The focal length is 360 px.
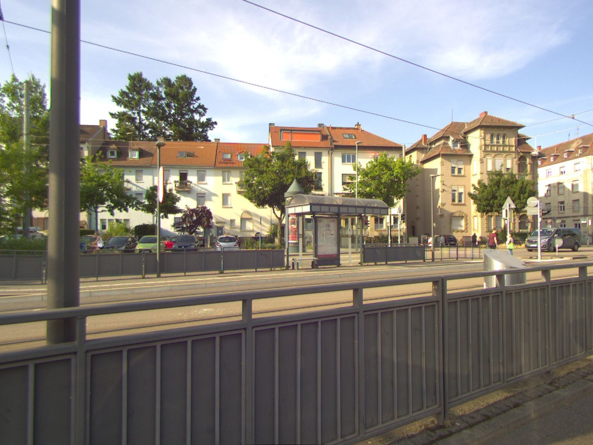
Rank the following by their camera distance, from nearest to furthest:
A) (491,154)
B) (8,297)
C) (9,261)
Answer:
(8,297), (9,261), (491,154)

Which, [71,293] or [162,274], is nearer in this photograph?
[71,293]

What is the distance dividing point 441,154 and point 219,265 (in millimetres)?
46275

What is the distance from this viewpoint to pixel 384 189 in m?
39.9

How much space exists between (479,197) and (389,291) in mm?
39957

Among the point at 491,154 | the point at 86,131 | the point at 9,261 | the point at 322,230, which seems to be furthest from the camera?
the point at 491,154

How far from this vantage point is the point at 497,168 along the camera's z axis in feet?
141

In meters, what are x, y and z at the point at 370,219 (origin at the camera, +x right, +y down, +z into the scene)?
(9.77, -0.37, 48.39)

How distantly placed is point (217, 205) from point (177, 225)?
564 centimetres

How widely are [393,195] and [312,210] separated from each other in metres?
35.1

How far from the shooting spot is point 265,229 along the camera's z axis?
48.6 m

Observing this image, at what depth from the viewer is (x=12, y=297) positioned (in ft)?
26.9

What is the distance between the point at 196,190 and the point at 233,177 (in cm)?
519

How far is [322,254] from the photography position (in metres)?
16.3

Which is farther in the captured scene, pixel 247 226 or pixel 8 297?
pixel 247 226

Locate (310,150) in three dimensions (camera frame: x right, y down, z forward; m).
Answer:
(1.91, -9.37, 49.50)

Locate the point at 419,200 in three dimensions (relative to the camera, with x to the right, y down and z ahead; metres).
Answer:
(18.98, -3.29, 57.01)

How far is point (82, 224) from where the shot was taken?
148 ft

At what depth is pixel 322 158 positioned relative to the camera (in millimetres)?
49768

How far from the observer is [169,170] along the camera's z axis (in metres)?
47.1

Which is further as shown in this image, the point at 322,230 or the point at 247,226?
the point at 247,226

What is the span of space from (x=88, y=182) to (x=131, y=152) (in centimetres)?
2623

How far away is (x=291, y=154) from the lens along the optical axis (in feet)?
129
